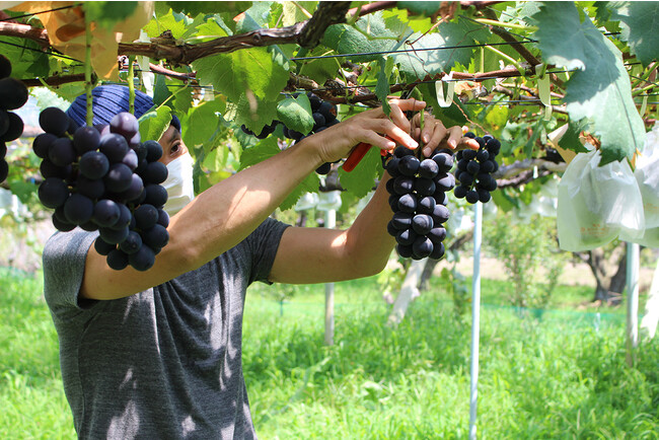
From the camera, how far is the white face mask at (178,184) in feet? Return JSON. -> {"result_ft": 5.4}
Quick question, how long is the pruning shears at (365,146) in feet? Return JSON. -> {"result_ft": 0.6}
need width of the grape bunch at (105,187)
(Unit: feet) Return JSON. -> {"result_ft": 0.5}
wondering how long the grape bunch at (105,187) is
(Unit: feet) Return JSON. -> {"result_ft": 0.7}
